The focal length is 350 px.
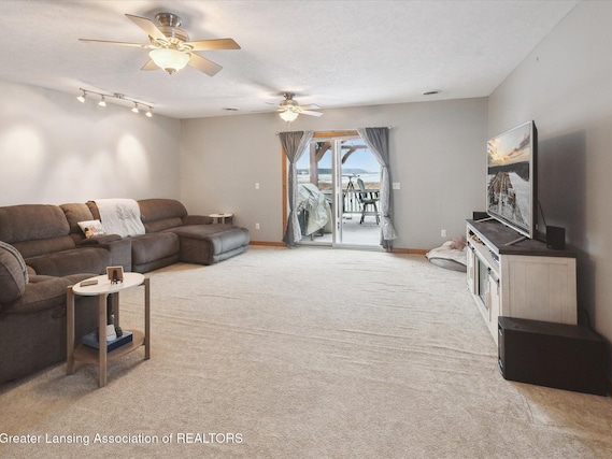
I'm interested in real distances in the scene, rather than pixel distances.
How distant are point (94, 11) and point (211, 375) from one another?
9.16 ft

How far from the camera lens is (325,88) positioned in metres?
4.85

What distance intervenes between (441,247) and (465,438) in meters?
4.10

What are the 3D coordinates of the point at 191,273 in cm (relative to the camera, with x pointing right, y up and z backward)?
(-159, -61, -484)

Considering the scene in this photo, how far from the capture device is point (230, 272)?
16.0ft

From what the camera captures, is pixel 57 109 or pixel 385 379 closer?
pixel 385 379

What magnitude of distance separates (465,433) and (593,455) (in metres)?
0.53

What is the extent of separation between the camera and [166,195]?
22.8ft

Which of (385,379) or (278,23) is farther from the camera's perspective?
(278,23)

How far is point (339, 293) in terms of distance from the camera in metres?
3.88

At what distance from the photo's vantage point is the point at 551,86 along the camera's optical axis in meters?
2.95

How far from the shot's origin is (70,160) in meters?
5.09

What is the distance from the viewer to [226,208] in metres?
7.08

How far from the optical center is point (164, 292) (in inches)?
155

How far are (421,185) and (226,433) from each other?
5.12 m

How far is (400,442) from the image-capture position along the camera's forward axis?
1.64 m

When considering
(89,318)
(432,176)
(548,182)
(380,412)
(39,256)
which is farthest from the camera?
(432,176)

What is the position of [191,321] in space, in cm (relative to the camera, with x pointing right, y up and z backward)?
(-102, -83, -311)

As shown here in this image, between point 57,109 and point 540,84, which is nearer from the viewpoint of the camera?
point 540,84

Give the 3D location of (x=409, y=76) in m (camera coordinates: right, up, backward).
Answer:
(1.30, 1.92, -4.33)

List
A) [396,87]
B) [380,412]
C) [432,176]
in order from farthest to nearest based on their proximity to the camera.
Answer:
1. [432,176]
2. [396,87]
3. [380,412]

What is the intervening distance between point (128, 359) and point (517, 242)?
297 cm

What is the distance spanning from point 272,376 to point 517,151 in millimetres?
2509
